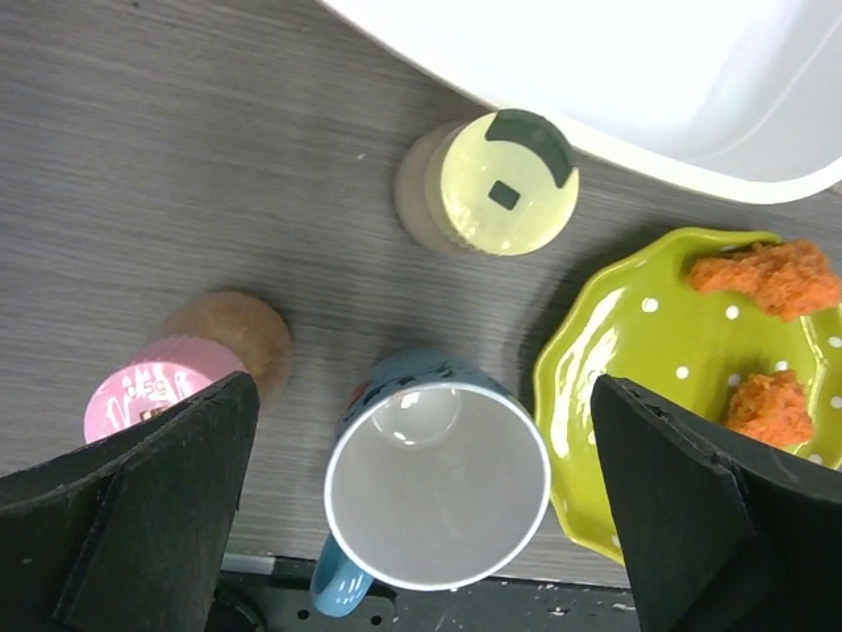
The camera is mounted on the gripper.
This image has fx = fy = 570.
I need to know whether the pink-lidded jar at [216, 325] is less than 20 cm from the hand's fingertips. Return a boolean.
True

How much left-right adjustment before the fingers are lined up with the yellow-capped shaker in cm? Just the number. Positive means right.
1.7

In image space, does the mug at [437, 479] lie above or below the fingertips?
Below

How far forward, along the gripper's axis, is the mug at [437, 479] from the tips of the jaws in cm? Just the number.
3.1

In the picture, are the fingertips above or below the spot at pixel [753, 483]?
Above

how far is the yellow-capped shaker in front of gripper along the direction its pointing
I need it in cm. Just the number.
7.0

